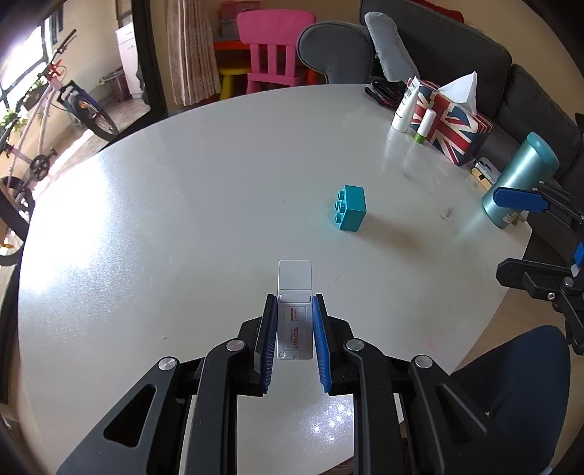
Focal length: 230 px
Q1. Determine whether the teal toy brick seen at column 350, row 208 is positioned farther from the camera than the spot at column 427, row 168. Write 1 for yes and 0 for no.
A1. 0

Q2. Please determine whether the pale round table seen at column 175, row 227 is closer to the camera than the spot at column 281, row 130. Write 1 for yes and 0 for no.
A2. 1

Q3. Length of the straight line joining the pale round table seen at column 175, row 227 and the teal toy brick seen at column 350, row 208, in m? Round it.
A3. 0.17 meters

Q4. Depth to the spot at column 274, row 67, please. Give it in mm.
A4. 810 millimeters

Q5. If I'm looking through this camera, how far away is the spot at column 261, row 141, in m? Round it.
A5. 0.28 meters

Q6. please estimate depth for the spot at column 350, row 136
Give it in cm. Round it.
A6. 31 centimeters

